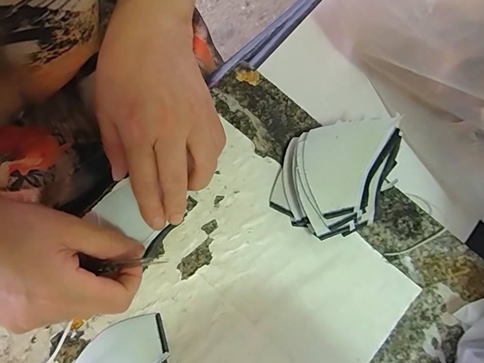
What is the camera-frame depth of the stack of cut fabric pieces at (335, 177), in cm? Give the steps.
Edges: (270, 206), (399, 118)
Real size across the line of sight: about 13.1 cm
Size in pixels = sqrt((399 - 270)^2 + (206 - 118)^2) = 156 px
Focal length: about 330 px
Depth = focal length * real size / size in pixels = 330 * 13.1 / 156 = 27.7 cm
